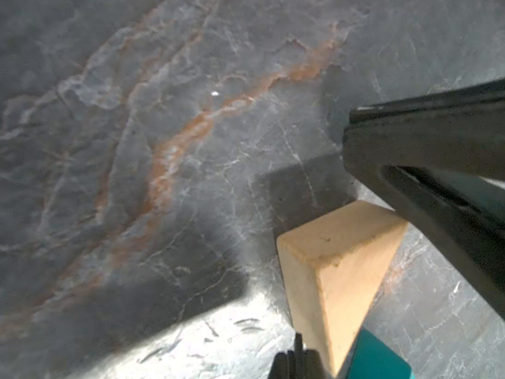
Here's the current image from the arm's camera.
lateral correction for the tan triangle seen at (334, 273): right
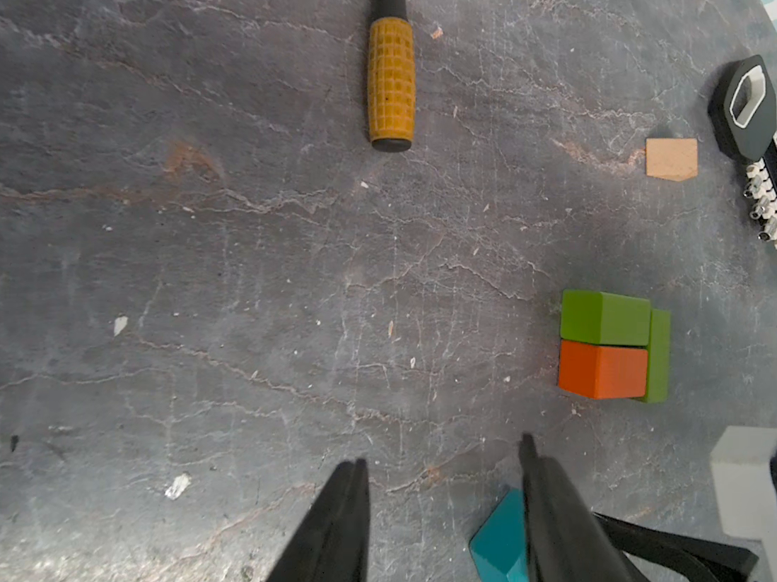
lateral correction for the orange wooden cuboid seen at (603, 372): right
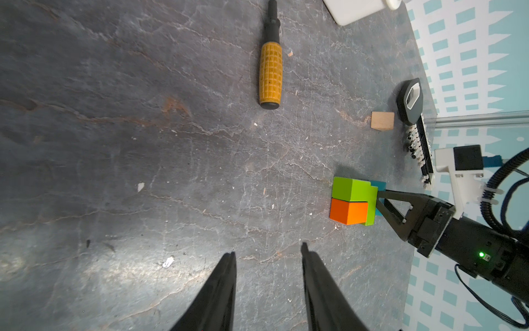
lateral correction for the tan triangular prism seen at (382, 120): right
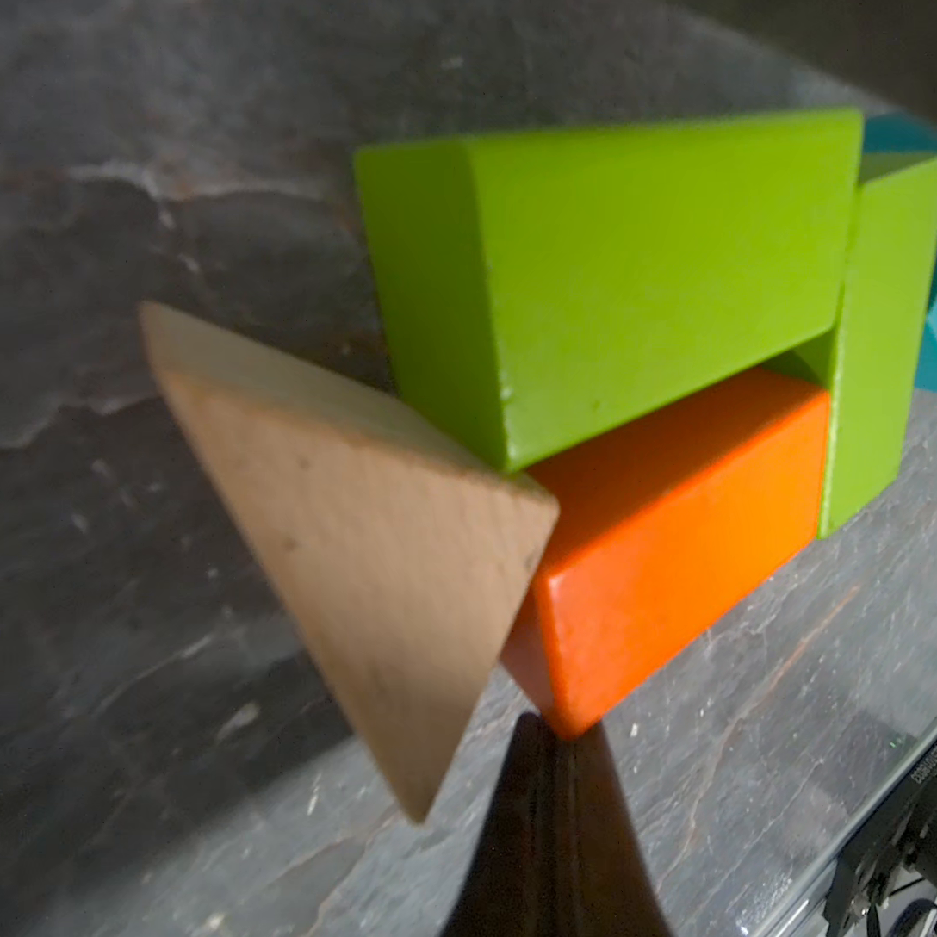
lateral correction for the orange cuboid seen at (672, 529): right
